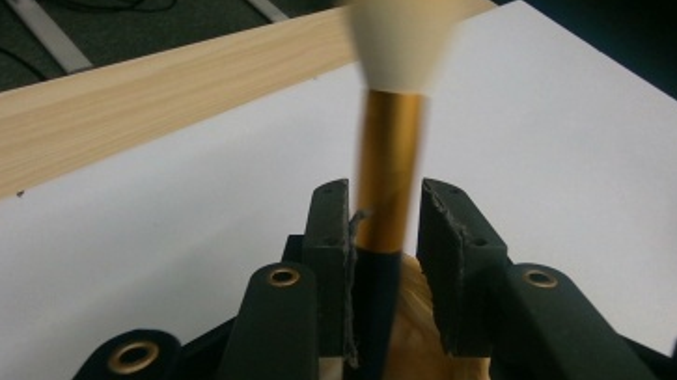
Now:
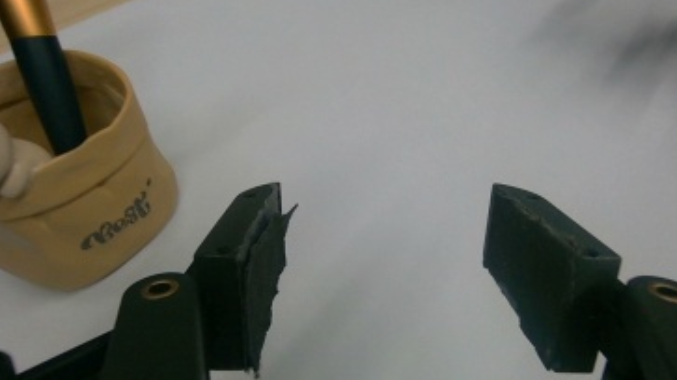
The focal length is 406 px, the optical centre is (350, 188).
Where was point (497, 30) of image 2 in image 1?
[645, 194]
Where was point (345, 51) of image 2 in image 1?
[517, 197]
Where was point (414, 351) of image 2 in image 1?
out of view
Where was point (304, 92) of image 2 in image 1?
hidden
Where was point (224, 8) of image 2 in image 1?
hidden
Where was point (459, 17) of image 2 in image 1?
[608, 171]
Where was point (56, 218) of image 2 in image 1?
out of view
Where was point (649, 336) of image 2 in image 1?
on the gripper
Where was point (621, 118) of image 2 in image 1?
out of view
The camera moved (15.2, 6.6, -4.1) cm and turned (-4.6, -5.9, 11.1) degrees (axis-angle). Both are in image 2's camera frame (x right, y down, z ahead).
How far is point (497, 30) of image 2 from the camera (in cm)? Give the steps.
Match in image 1: (645, 194)
Lens distortion: small
Without the rotation = (645, 194) rotated by (4.6, 5.9, -11.1) degrees = (709, 94)
Shift in x = 709 − 497 = 212 px
Pixels from centre = 709 − 350 = 359 px
Depth = (focal length × move right − pixels from centre × move ahead) / shift = (406 × 15.2 − 359 × (-4.1)) / 212 = (6171.2 − (-1471.9)) / 212 = 7643.1 / 212 = 36.1 cm
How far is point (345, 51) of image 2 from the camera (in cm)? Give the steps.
Match in image 1: (517, 197)
Lens distortion: small
Without the rotation = (517, 197) rotated by (4.6, 5.9, -11.1) degrees = (564, 126)
Shift in x = 564 − 345 = 219 px
Pixels from centre = 564 − 350 = 214 px
Depth = (focal length × move right − pixels from centre × move ahead) / shift = (406 × 15.2 − 214 × (-4.1)) / 219 = (6171.2 − (-877.4)) / 219 = 7048.6 / 219 = 32.2 cm
